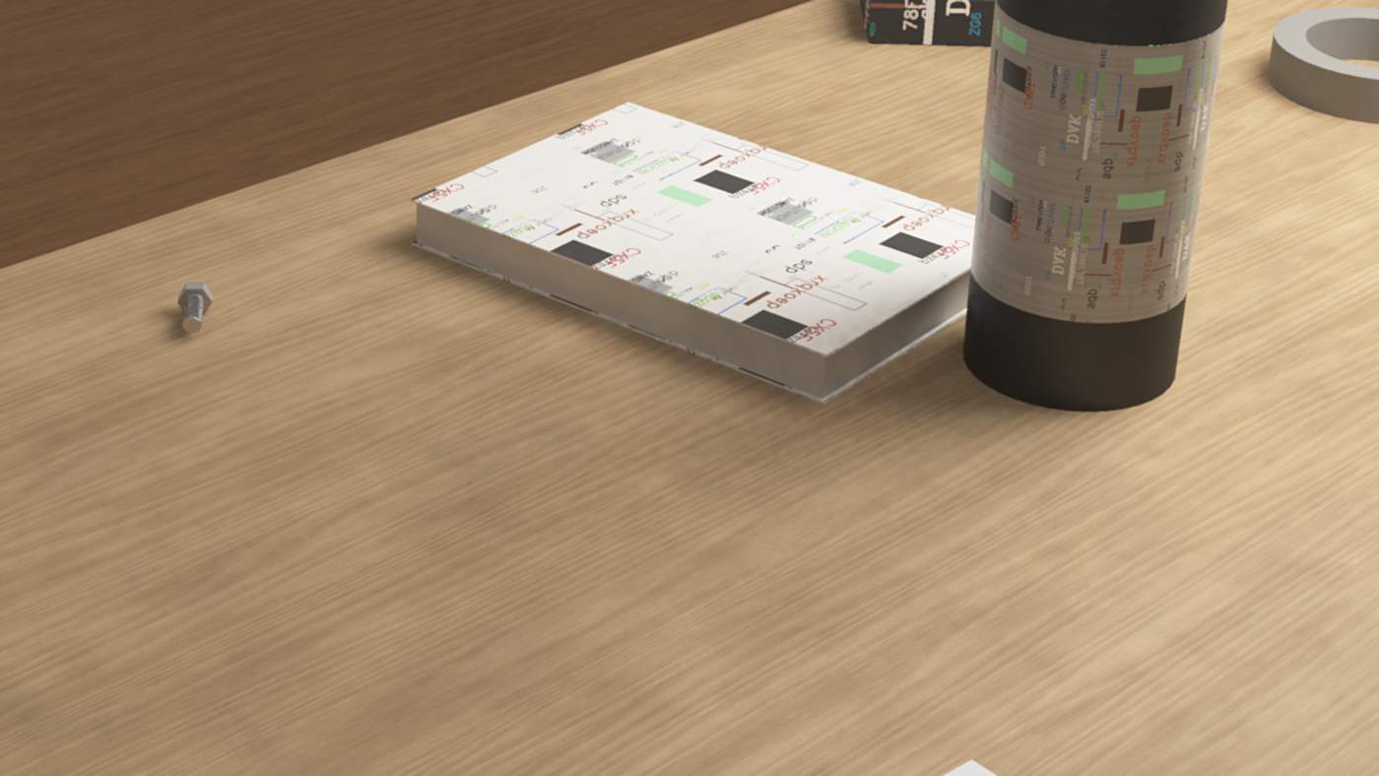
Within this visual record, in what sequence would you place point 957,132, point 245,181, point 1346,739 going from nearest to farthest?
point 1346,739 → point 957,132 → point 245,181

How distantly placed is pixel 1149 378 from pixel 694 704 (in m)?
0.283

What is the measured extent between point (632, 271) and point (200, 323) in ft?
0.589

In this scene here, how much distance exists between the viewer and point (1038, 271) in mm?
995

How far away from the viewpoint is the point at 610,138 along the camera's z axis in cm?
119.1

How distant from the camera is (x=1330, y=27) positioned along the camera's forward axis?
136.4 cm

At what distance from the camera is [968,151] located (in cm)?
124.9

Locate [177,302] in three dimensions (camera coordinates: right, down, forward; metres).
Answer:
(-0.213, -0.036, 1.062)

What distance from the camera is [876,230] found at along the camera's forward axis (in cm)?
111.0

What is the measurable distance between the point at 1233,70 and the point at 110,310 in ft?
2.040

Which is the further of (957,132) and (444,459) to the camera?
(957,132)

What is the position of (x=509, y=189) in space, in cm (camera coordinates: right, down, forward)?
(-8.0, -8.9, 113.6)

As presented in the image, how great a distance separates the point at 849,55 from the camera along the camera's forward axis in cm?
135.8

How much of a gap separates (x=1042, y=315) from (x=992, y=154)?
0.066 metres

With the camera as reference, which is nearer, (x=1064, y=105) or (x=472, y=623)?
(x=472, y=623)

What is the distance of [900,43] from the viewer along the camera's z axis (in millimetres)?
1374

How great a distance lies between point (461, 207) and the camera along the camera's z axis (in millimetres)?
1118
